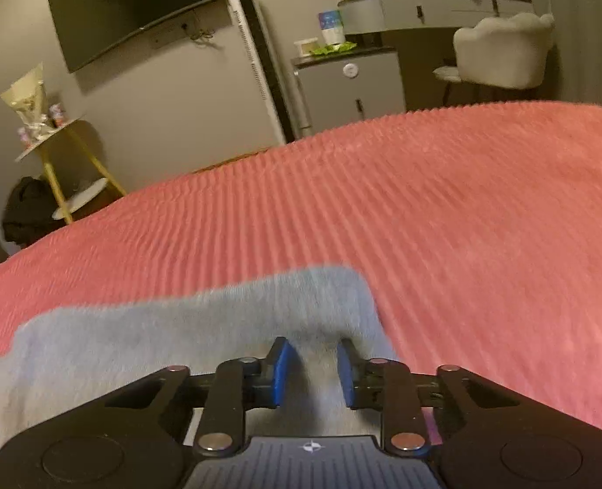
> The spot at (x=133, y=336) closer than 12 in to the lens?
Yes
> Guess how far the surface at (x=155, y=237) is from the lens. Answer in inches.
13.9 in
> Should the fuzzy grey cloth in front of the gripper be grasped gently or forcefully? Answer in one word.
Gently
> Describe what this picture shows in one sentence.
A black gripper with blue-tipped fingers is held over a grey cloth on a ribbed coral cover, with furniture and a wall-mounted screen in the room behind.
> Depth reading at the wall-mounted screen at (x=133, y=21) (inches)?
46.5 in
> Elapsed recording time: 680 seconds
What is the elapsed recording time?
The elapsed recording time is 680 seconds.
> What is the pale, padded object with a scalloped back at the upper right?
A chair
